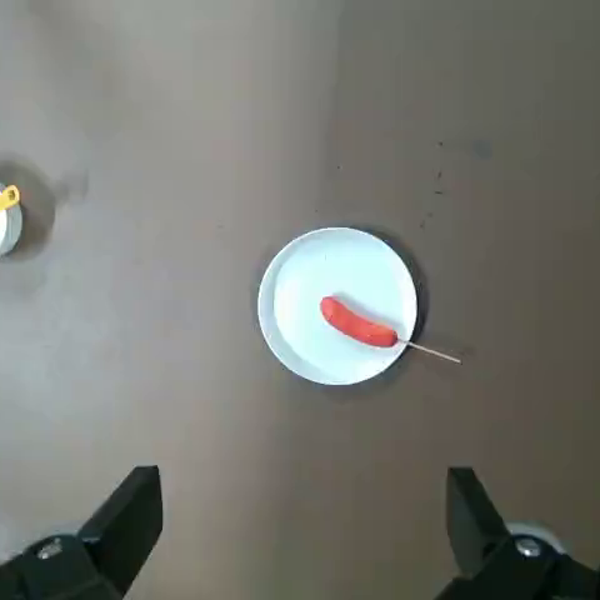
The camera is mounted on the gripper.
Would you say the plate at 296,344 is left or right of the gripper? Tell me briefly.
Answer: That's left.
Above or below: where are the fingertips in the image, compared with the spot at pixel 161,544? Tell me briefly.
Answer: In the image, the fingertips are above the spot at pixel 161,544.
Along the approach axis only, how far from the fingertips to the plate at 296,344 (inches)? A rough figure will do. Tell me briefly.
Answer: 17 inches along the approach axis.
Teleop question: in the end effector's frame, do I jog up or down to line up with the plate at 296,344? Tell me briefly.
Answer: Shift down.
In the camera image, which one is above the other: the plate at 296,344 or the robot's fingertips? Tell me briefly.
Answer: In the camera image, the plate at 296,344 is above the robot's fingertips.
